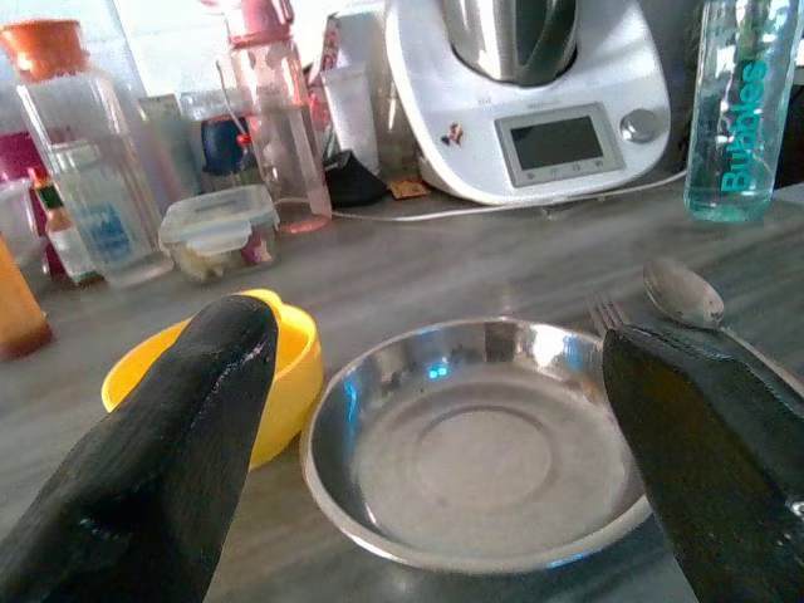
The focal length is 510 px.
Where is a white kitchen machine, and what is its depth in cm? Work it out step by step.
Pixel: (534, 99)
Edge pixels: (402, 102), (668, 102)
Size in pixels = 668 - 402 = 266 px
Actual size ≈ 29.3 cm
Distance from the camera = focal length × actual size / size in pixels = 510 × 29.3 / 266 = 56.2 cm
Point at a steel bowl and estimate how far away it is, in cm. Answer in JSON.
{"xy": [465, 449], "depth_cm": 24.8}
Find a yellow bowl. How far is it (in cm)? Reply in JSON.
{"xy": [299, 369], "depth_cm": 24.4}
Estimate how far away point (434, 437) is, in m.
0.257
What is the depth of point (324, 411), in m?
0.251
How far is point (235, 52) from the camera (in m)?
0.536
